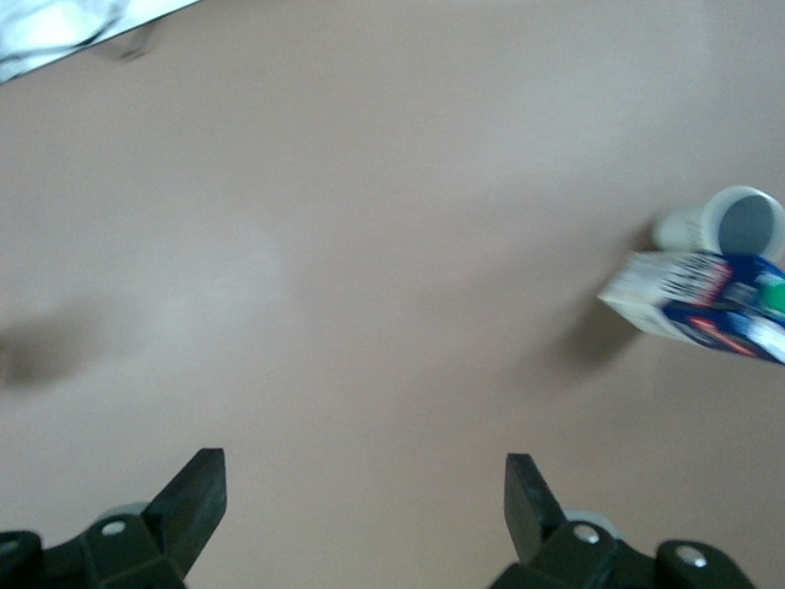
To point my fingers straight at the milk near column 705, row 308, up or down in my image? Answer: Up
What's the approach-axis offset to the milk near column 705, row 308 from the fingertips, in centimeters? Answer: 27.6 cm
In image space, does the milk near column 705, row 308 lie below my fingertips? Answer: No
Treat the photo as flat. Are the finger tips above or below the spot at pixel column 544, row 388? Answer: Below
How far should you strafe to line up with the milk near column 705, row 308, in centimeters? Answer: Right 29.6 cm
